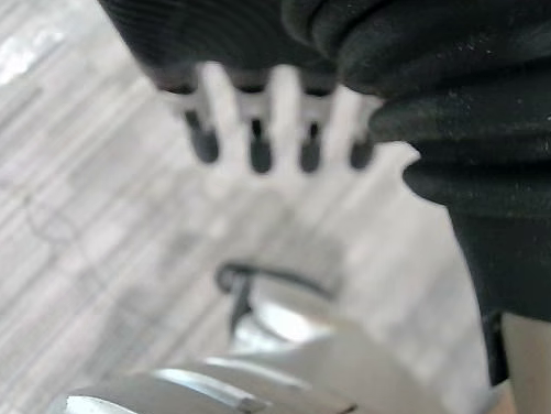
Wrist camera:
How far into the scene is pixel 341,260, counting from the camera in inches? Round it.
22
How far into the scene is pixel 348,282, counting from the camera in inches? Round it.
22
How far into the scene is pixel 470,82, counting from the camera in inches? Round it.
2
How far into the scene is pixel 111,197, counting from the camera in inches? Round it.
21
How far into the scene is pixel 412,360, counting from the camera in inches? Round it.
21
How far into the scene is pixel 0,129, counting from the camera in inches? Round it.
21
